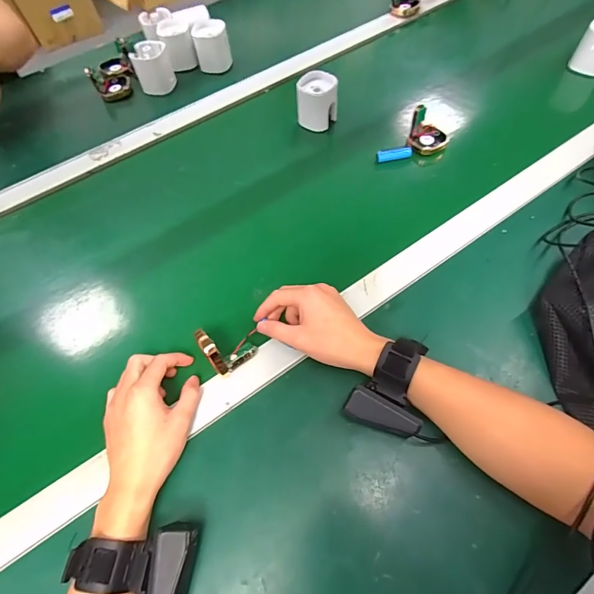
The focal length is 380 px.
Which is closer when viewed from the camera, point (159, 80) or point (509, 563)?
point (509, 563)

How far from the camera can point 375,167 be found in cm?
59.9

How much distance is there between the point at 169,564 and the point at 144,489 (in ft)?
0.198

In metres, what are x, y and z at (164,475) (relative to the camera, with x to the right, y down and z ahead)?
(-0.119, 0.160, 0.343)

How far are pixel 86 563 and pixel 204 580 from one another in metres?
0.099

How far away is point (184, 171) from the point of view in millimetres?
614

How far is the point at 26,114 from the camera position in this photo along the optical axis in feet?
2.300

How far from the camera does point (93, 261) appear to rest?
0.532 m

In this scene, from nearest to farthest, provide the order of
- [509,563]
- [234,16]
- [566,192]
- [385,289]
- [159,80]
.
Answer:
[509,563], [385,289], [566,192], [159,80], [234,16]

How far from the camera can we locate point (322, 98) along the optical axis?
583 millimetres

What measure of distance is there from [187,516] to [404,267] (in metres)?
0.355

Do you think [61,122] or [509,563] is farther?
[61,122]

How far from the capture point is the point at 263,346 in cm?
42.8

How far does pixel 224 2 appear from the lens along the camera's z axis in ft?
3.027

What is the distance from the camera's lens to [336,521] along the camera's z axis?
0.350 metres

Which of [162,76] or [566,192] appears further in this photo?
[162,76]

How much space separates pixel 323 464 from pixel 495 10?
53.00 inches

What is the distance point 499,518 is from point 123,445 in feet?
1.112

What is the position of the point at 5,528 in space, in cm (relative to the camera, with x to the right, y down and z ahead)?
(-27.3, 21.7, 35.8)

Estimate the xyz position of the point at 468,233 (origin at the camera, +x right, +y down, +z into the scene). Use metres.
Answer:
(0.224, -0.083, 0.498)

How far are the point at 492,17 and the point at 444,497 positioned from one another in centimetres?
133.2

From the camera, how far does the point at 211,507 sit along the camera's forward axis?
35.7 cm

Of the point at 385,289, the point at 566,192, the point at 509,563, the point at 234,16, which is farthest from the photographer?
the point at 234,16
